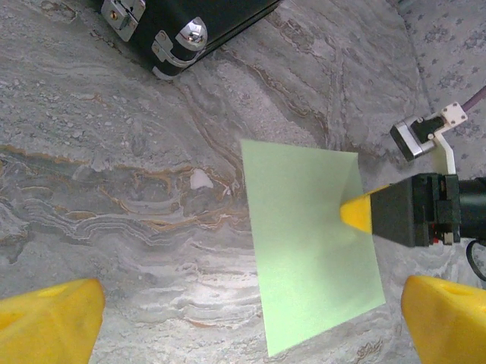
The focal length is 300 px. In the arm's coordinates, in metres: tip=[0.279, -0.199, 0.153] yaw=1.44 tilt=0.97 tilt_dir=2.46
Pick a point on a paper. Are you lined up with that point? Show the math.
Paper: pixel (311, 243)
Spot straight below the gripper: (124, 289)
Error right in the image: about 0.186 m
Error up in the image: about 0.047 m
Image right, in the arm's axes = (cos(yaw), sin(yaw)) = (cos(1.44), sin(1.44)) = (0.130, 0.991)
Image up, in the arm's axes = (-sin(yaw), cos(yaw)) = (-0.991, 0.130)
Move = error right * image right + error up * image up = 0.186 * (0.130, 0.991) + 0.047 * (-0.991, 0.130) = (-0.022, 0.190) m
Goal = tip + move = (0.279, -0.199) + (-0.022, 0.190) = (0.257, -0.009) m
Length of the move = sqrt((-0.022)^2 + 0.190^2) = 0.191 m
Lined up (within 0.02 m)? 0.191 >= 0.02, so no
